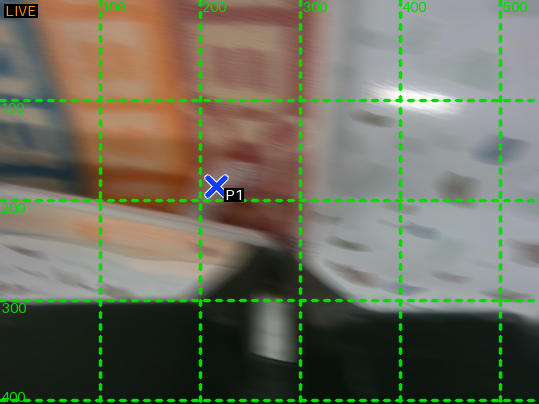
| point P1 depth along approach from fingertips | 2 centimetres |
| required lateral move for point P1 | left |
